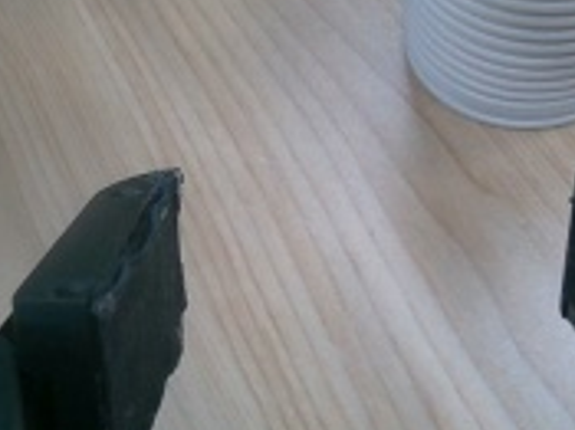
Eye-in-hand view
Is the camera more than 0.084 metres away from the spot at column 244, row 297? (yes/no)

Yes.

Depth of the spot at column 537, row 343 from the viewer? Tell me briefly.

Close to 0.180 metres.

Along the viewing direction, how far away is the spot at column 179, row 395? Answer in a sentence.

The camera is 0.192 metres from the spot at column 179, row 395.

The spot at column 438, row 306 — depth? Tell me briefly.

Somewhere near 0.188 metres.

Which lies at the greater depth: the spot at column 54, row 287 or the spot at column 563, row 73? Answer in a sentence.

The spot at column 563, row 73, it's more distant.

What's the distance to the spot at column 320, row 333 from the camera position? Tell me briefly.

Roughly 0.192 metres from the viewpoint.

